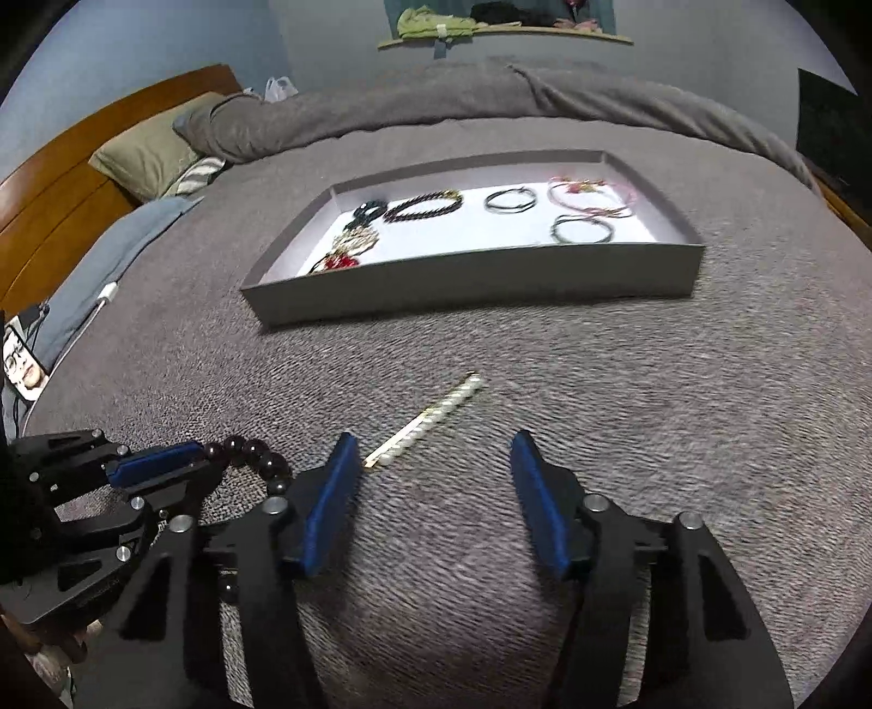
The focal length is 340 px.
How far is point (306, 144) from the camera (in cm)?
70.6
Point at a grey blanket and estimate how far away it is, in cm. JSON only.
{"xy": [243, 128], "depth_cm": 74.0}
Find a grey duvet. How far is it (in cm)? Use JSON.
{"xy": [443, 577], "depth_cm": 9.5}
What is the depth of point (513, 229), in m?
0.237
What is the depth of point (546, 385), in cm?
14.0
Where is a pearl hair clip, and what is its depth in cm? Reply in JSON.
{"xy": [473, 382], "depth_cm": 14.7}
